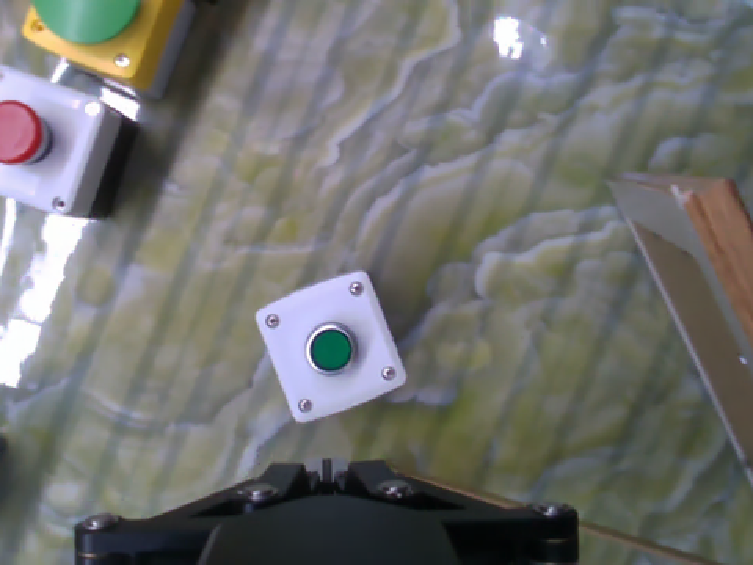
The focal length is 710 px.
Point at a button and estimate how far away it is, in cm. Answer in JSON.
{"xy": [13, 132], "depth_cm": 38.8}
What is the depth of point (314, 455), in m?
0.48
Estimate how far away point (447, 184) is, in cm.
47.5
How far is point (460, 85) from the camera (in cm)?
47.2
